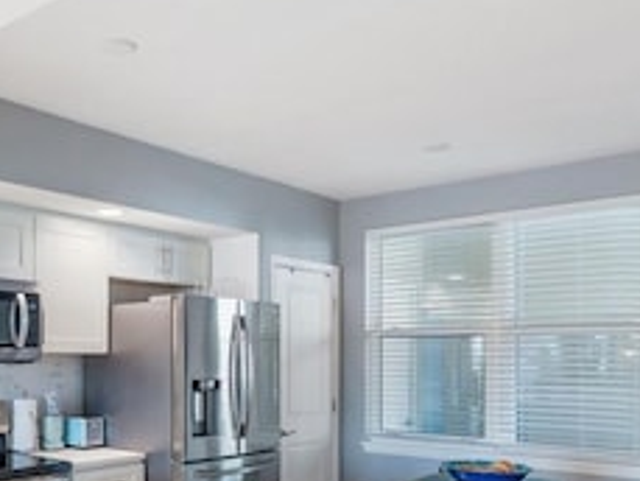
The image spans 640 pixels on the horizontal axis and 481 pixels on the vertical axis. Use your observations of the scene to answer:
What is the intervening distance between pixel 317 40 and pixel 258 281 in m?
2.04

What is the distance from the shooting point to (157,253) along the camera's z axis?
14.4ft

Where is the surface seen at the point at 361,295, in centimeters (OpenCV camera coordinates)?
(25, 41, 540)

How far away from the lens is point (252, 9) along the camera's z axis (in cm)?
259

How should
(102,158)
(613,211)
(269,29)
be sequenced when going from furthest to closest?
(613,211) > (102,158) > (269,29)

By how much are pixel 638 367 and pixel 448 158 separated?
1.58 m

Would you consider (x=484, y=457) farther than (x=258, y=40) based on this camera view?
Yes

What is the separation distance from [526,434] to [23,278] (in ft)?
10.3

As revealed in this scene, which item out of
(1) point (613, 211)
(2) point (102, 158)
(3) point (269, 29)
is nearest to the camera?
(3) point (269, 29)

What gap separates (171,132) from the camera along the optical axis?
151 inches

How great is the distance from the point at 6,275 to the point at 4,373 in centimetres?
63

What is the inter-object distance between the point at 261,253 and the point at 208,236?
13.8 inches

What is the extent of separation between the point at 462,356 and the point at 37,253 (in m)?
2.82

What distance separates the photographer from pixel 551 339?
475 cm

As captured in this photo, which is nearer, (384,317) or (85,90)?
(85,90)

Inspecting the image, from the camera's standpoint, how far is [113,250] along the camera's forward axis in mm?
4064

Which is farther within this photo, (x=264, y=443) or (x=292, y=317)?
(x=292, y=317)

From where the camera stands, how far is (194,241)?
4.71 metres

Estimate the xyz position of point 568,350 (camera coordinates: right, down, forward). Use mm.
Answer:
(1410, 691, 4697)

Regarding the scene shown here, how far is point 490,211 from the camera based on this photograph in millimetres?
4989

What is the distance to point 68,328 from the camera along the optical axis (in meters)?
3.70

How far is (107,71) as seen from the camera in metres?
3.00

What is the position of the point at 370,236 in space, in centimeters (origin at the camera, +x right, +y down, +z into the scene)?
(30, 1, 544)
